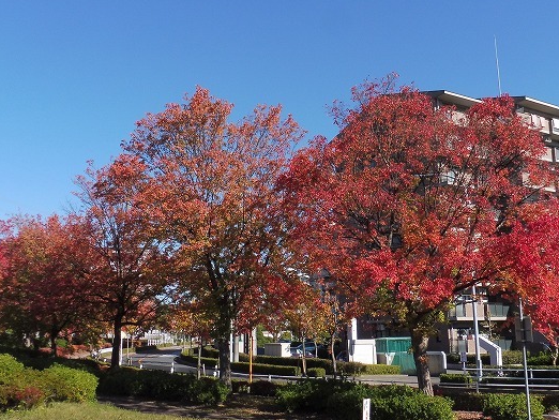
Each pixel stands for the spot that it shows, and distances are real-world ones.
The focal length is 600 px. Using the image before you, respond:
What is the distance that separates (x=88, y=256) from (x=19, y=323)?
6.82m

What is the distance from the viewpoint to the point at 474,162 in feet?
53.1

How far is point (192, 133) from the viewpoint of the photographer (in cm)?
1997

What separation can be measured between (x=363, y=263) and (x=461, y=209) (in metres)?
3.56

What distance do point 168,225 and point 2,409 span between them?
662 centimetres

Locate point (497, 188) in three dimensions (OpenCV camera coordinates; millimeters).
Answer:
(5697, -574, 15461)

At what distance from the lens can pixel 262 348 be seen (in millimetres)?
55503

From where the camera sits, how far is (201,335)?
23250 mm

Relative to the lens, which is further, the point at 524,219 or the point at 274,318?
the point at 274,318

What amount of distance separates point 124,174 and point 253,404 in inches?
343

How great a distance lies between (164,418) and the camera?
51.6ft

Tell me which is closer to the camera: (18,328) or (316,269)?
(316,269)

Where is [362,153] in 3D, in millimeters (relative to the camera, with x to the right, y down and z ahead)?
(2339, -1582, 16767)

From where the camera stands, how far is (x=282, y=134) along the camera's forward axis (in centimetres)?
2037

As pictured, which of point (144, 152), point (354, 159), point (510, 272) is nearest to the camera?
point (510, 272)

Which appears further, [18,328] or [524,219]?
[18,328]

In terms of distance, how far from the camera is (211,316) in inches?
772

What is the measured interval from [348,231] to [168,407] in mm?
8368

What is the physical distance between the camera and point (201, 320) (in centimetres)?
2004

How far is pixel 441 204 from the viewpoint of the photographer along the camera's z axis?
16124 millimetres

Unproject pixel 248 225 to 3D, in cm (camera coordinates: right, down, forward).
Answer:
(-94, 48, 1888)

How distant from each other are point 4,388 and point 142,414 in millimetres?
3656

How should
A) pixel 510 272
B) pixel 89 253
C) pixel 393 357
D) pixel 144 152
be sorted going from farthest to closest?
pixel 393 357
pixel 89 253
pixel 144 152
pixel 510 272
